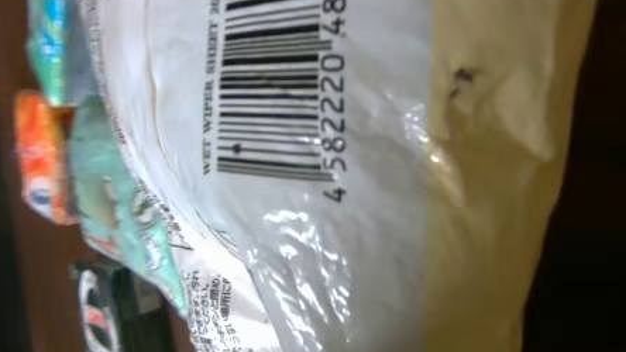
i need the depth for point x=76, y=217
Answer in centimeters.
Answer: I'd say 26.6 cm.
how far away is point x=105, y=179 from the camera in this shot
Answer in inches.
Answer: 6.7 in.
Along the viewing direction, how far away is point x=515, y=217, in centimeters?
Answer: Point x=515, y=217 sits about 6.4 cm away.
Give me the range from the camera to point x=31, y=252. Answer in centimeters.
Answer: I'd estimate 45.9 cm.
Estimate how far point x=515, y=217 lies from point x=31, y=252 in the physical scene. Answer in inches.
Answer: Just about 19.9 in.
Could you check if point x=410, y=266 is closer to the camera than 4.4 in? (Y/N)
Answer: Y
